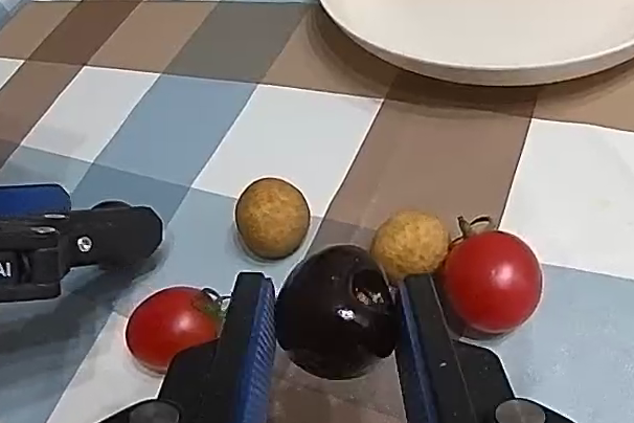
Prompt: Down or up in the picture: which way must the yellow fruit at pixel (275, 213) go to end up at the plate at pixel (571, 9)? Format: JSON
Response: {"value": "up"}

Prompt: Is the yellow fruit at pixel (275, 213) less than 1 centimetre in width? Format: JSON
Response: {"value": false}

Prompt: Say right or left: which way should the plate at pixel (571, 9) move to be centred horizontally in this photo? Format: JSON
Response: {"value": "left"}

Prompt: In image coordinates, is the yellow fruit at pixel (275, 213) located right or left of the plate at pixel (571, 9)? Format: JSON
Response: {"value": "left"}

